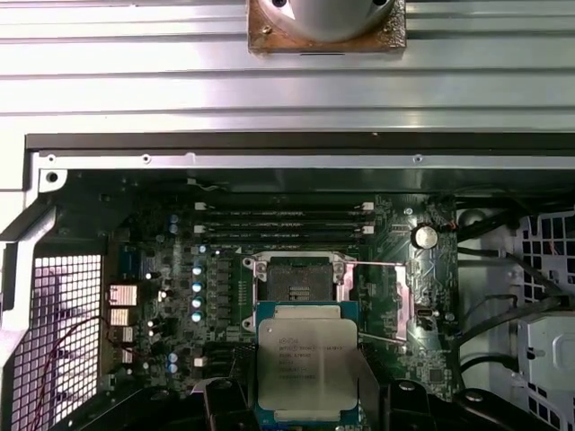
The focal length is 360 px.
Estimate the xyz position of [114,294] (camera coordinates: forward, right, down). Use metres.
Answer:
(0.297, -0.143, 0.063)

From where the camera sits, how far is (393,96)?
35.2 centimetres

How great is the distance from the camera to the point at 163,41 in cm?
36.0

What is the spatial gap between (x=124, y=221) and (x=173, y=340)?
0.116 metres

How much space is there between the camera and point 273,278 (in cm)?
32.0

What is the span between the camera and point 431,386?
0.314 metres

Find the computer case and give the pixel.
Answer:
(269, 142)

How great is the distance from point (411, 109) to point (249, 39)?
0.578 ft

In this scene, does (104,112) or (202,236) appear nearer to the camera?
(202,236)

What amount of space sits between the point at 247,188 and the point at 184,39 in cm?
17.4

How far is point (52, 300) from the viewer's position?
23.2 cm

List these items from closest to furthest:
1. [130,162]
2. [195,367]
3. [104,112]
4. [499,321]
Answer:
[130,162] → [499,321] → [195,367] → [104,112]

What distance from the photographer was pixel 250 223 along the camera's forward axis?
0.326 m

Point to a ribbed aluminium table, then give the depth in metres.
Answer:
(288,81), 0.356 metres

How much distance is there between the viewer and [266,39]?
352 mm

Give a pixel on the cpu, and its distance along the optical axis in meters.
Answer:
[305, 363], 0.151 meters

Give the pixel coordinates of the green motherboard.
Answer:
(396, 305)

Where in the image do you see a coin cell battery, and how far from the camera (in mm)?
[426,236], 317 mm

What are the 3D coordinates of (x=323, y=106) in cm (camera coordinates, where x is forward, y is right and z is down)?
(35.3, 3.8, -11.2)

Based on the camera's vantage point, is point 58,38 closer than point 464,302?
No

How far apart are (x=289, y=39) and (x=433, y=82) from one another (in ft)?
0.488

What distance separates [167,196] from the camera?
330 millimetres
